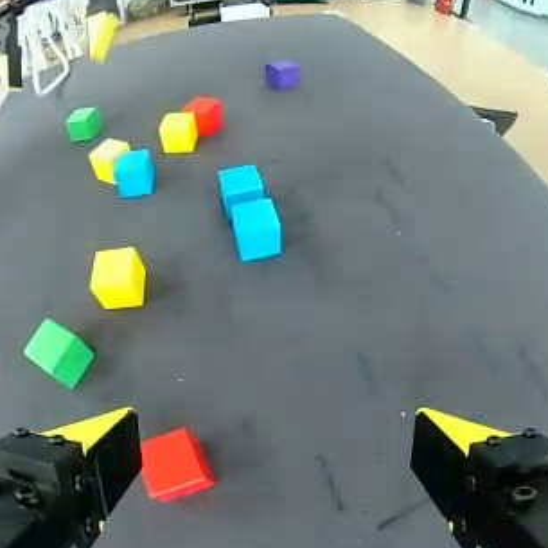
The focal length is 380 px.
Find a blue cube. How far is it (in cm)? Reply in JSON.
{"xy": [256, 223], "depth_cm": 25.7}
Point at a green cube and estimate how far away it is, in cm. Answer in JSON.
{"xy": [53, 349], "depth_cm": 19.8}
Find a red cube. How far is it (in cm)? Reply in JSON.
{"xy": [176, 473], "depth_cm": 16.3}
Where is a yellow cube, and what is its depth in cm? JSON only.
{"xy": [117, 275], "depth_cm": 23.1}
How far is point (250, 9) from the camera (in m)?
2.08
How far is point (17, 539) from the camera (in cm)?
3.8
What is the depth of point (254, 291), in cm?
26.2
